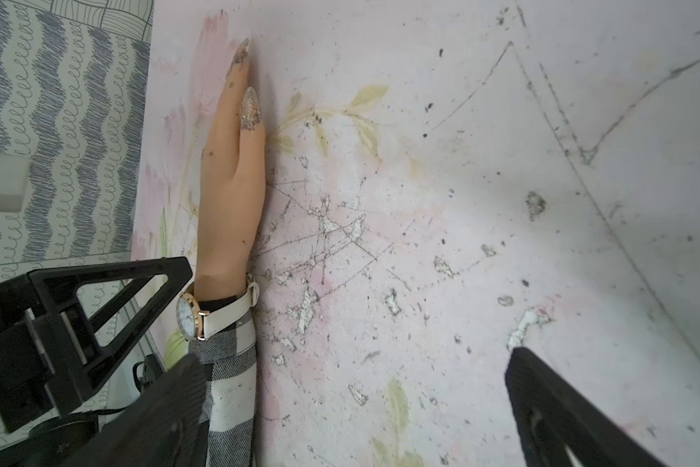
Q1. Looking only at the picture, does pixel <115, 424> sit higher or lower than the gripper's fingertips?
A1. Lower.

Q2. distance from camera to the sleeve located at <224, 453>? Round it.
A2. Roughly 24cm.

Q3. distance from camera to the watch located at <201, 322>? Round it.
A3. Roughly 23cm.

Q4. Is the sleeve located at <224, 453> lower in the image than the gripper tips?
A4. Yes.

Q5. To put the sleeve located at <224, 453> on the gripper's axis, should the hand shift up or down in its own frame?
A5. Down.

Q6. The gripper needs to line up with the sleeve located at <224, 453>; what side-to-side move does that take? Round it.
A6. 10cm left.

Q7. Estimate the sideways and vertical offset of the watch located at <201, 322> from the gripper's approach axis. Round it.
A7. 11cm left, 9cm down.

